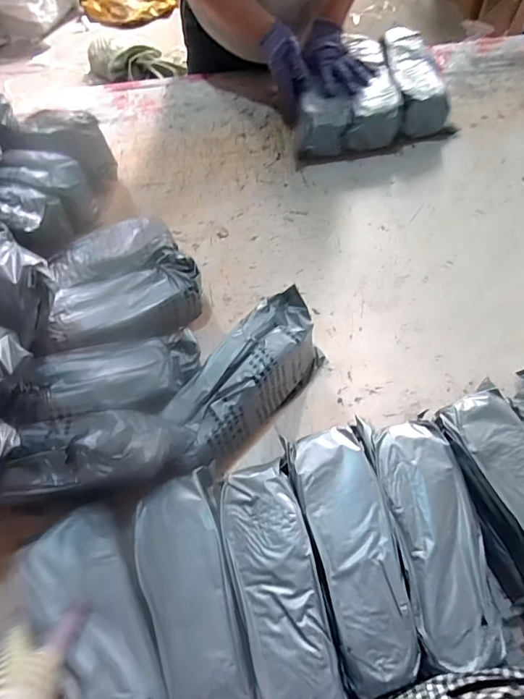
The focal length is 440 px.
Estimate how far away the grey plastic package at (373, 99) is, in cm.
91.5
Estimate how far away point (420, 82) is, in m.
0.876
